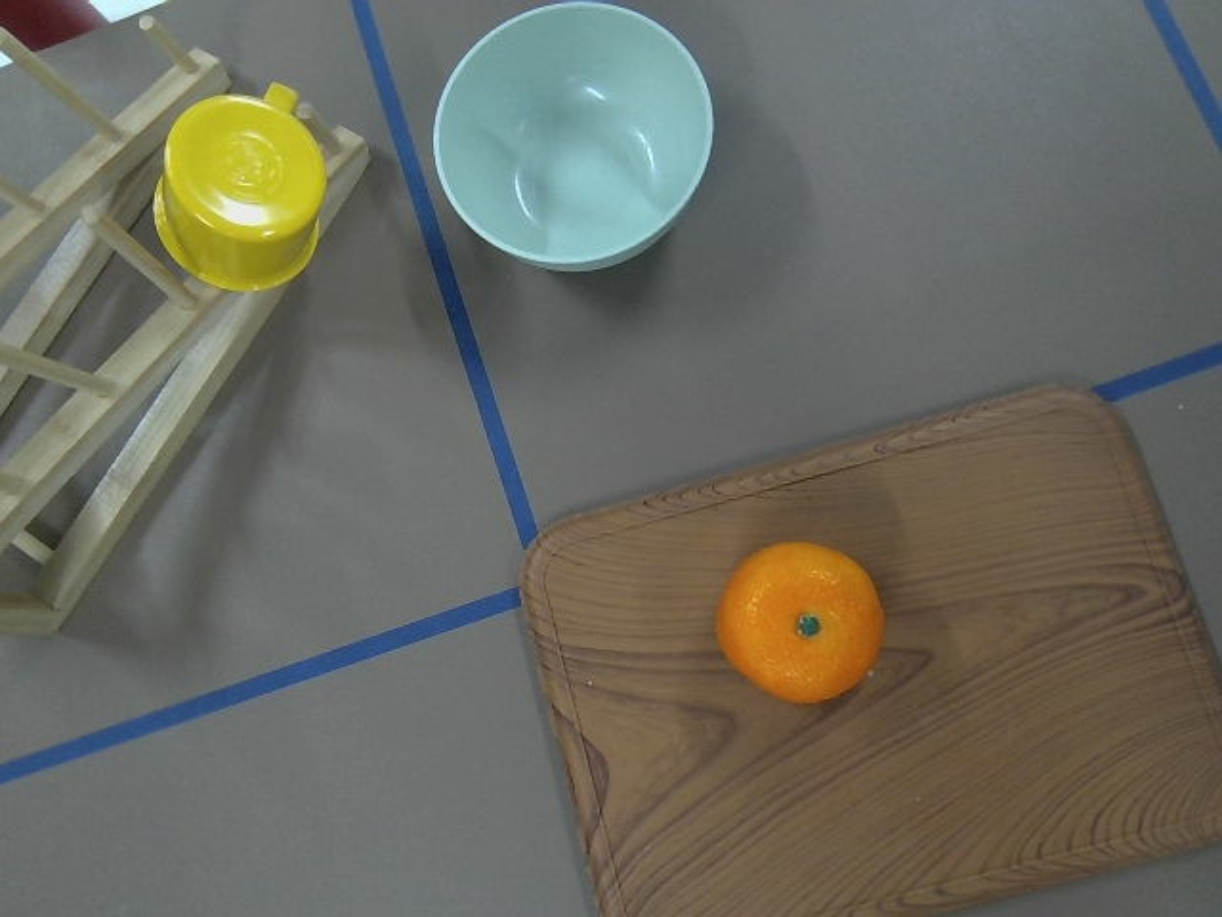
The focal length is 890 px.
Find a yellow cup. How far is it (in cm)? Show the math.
Pixel: (237, 193)
Edges: (241, 96), (241, 291)
Size in the image = 291 - 96 = 195 px
Actual size ≈ 8.9 cm
Depth = focal length · actual size / size in the image = 890 · 8.9 / 195 = 40.6 cm
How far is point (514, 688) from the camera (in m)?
0.44
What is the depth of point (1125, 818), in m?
0.39
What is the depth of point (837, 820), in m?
0.40
